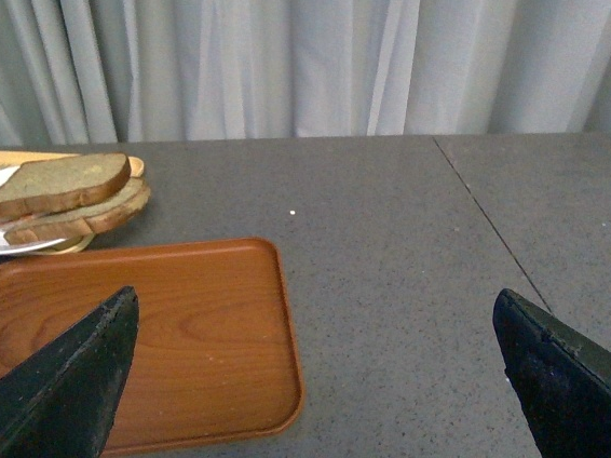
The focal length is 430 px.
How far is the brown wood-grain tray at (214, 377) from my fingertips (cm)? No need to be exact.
28 cm from the fingertips.
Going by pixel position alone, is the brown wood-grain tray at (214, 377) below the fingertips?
Yes.
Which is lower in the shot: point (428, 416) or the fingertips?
In the shot, point (428, 416) appears lower than the fingertips.
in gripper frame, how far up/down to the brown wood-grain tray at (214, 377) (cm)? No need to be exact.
Go 23 cm down.
